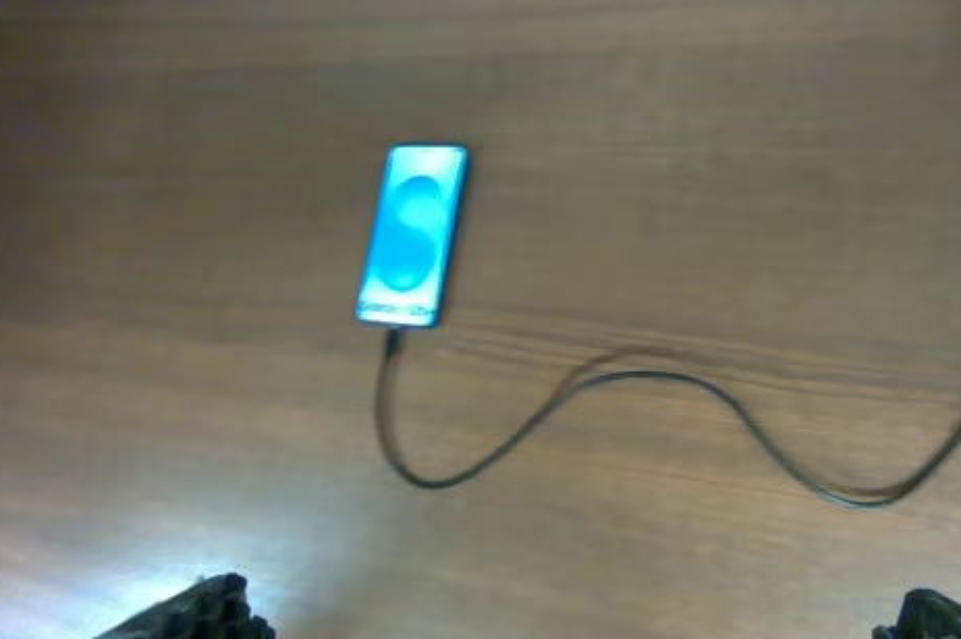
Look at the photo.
How far does the phone @ [401, 293] extend at its longest? Answer in cm. Answer in JSON. Answer: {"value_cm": 15.6}
